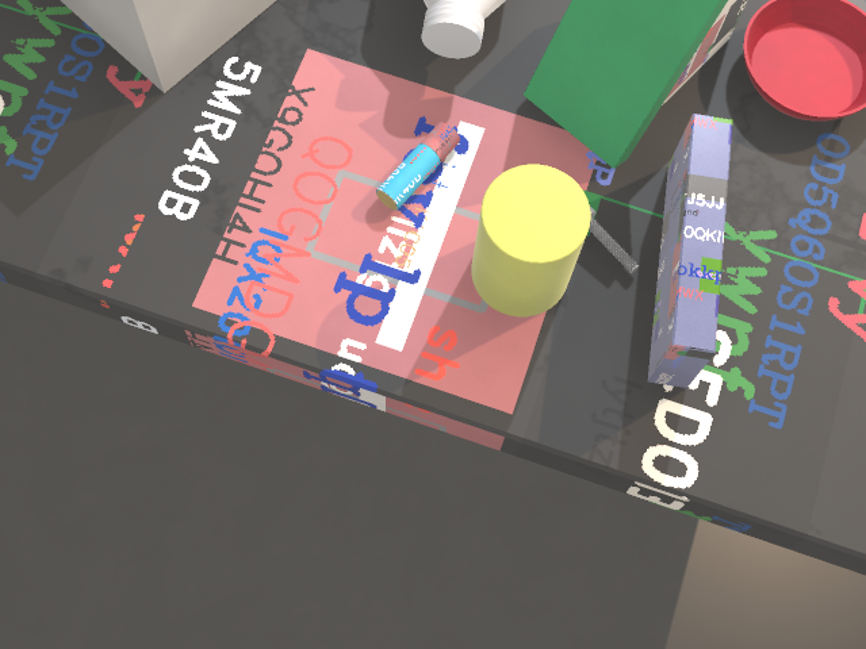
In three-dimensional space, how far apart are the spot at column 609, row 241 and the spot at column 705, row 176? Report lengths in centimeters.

approx. 5.9 cm

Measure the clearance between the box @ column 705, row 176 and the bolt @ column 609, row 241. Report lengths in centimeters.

approx. 1.0 cm

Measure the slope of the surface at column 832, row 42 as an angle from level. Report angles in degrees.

approx. 0°

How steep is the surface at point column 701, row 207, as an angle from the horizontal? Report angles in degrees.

approx. 0°

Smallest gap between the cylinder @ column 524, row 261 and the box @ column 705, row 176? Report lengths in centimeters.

approx. 4.3 cm

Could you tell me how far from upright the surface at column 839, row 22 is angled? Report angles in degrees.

approx. 29°

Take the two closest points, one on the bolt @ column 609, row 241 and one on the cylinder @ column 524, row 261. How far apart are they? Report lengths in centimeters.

approx. 1.2 cm

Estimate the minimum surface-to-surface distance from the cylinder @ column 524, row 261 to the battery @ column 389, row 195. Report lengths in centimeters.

approx. 4.2 cm

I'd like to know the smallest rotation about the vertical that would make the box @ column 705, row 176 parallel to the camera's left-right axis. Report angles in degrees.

approx. 81°

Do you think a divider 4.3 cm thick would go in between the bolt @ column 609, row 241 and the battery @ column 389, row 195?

yes

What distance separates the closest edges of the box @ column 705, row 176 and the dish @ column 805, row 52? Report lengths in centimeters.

approx. 4.5 cm

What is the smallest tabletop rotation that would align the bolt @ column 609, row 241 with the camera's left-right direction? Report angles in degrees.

approx. 50°

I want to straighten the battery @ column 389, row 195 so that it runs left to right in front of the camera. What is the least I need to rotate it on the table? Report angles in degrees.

approx. 51°

